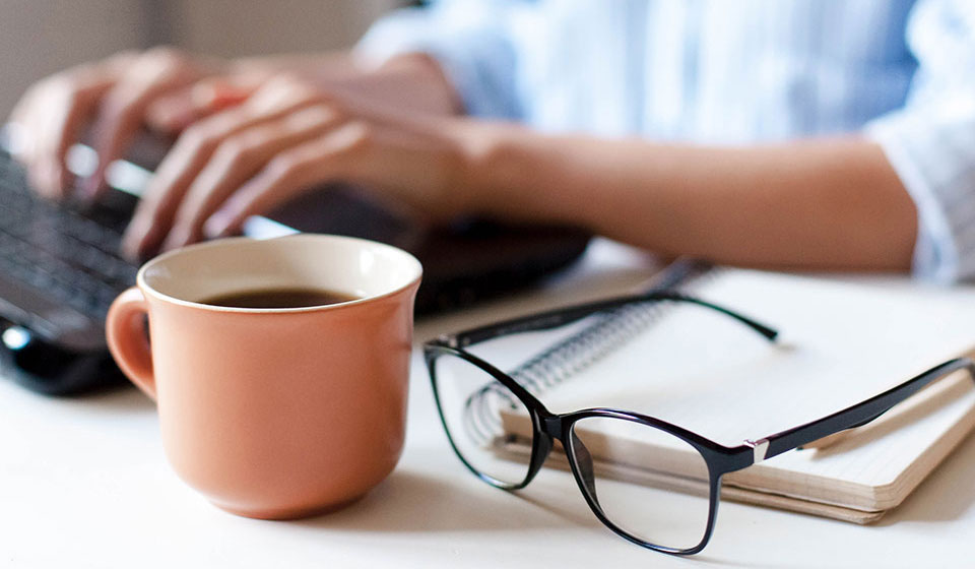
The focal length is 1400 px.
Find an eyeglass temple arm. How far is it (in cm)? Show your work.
Position in the image: (592, 309)
Opposite edges: (443, 339), (775, 330)
Span in the image = sqrt((775 - 443)^2 + (339 - 330)^2) = 332 px
Real span: about 11.0 cm
Distance = focal length * real span / span in the image = 1400 * 11.0 / 332 = 46.4 cm
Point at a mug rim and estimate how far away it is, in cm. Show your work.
Position in the image: (275, 310)
Opposite edges: (135, 277), (421, 269)
Span in the image = sqrt((421 - 135)^2 + (277 - 269)^2) = 286 px
Real span: about 8.1 cm
Distance = focal length * real span / span in the image = 1400 * 8.1 / 286 = 39.7 cm
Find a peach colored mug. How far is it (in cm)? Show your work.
Position in the image: (273, 369)
Opposite edges: (112, 308), (404, 418)
Span in the image = sqrt((404 - 112)^2 + (418 - 308)^2) = 312 px
Real span: about 8.7 cm
Distance = focal length * real span / span in the image = 1400 * 8.7 / 312 = 39.0 cm
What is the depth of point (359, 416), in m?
0.393
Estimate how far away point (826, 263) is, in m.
0.586
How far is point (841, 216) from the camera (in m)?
0.584
